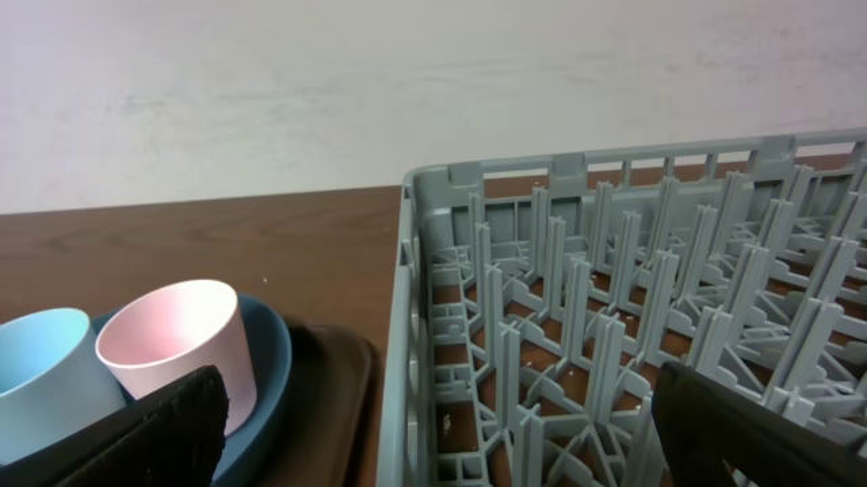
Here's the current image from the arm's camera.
(1) How much higher or lower than the tool line is the plate at (x=251, y=452), as seen by the wrist camera?
A: down 4.9 inches
B: up 4.9 inches
Solution: A
(2) does the gripper need to shift left to line up with the light-blue cup at (x=58, y=384)
A: Yes
B: No
Solution: A
(3) In the direction the fingers point, how far is the light-blue cup at (x=58, y=384) ahead of the jaws?
A: 4.1 inches
B: 1.9 inches
Solution: A
(4) teleop check: sideways distance from claw to the plate at (x=251, y=452)?
A: right 3.7 inches
B: left 3.7 inches
Solution: B
(5) If we only count the gripper's forward direction, how far is the plate at (x=251, y=452) from the fingertips?
A: 3.6 inches
B: 6.0 inches
Solution: A
